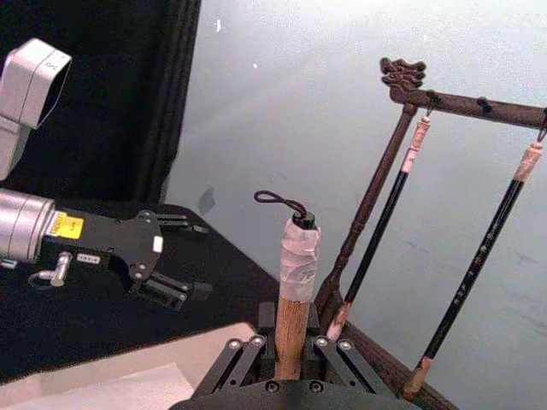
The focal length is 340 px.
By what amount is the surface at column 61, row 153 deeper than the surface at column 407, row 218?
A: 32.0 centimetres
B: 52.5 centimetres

A

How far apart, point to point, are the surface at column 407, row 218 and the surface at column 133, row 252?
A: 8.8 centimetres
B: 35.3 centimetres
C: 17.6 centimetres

B

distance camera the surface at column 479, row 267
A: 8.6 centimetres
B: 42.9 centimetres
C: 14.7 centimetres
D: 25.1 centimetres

D

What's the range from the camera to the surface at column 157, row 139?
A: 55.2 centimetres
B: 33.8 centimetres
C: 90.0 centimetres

C

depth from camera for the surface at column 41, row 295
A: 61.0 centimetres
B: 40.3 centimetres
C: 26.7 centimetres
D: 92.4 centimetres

B

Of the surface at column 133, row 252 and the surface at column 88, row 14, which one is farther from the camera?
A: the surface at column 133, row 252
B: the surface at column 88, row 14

B

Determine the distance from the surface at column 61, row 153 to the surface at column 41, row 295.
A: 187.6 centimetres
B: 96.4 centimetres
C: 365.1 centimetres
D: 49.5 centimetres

D

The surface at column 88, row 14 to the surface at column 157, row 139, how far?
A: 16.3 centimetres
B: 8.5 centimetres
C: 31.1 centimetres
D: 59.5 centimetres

C

